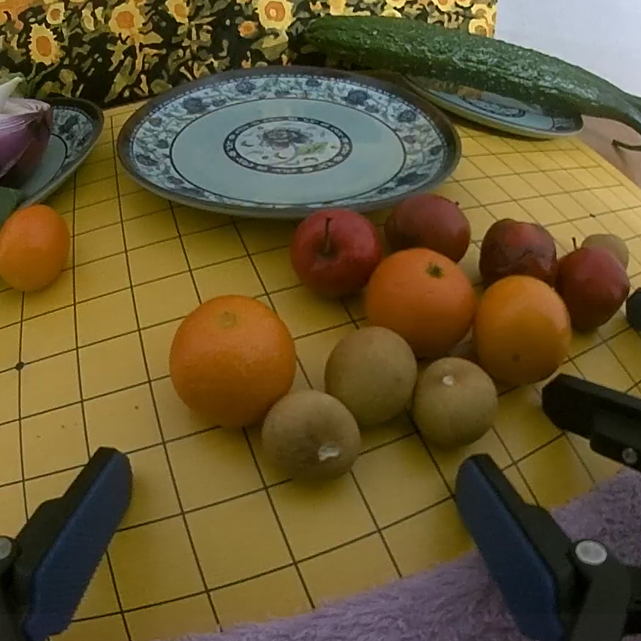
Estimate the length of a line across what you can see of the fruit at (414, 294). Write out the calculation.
True size ≈ 3.4 cm
Opposite edges: (376, 268), (468, 331)
Size in the image = √((468 - 376)² + (331 - 268)²) = 112 px
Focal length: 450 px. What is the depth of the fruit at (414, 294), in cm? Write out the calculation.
Depth = focal length × true size / size in the image = 450 × 3.4 / 112 = 13.7 cm
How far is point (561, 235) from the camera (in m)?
0.19
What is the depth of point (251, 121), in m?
0.24
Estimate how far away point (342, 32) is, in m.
0.25
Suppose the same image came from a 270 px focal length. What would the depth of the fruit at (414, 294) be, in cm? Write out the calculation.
Depth = focal length × true size / size in the image = 270 × 3.4 / 112 = 8.2 cm
